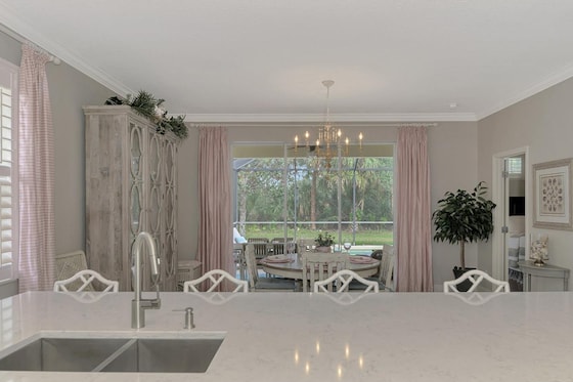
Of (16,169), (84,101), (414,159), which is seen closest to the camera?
(16,169)

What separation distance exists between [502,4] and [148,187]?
11.4 ft

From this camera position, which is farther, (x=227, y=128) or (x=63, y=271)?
(x=227, y=128)

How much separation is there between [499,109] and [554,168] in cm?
143

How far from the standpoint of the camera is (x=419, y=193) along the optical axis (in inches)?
235

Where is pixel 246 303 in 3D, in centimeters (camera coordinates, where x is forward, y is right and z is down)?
(188, -19, 53)

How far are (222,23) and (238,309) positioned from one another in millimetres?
2094

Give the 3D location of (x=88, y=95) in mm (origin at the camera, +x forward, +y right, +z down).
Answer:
(3925, -1931, -926)

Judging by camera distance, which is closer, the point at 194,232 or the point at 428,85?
the point at 428,85

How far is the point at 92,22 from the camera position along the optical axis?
292 centimetres

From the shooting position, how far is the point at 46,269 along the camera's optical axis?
9.95 feet

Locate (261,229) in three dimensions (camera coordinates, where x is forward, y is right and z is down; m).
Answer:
(6.34, -0.40, 0.62)

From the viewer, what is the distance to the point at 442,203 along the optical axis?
19.8 ft

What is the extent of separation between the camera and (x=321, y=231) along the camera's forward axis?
6250mm

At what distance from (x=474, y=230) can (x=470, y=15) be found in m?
3.43

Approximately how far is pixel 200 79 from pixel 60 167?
1.63 meters

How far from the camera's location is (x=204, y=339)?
1.44 metres

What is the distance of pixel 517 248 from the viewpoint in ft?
21.4

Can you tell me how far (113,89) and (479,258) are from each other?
5467 mm

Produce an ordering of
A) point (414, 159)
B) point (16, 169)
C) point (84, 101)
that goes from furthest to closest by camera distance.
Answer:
point (414, 159) > point (84, 101) > point (16, 169)

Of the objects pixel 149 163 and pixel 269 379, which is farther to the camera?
pixel 149 163

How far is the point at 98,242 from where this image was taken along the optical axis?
144 inches

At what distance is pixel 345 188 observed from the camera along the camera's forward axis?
6288 millimetres
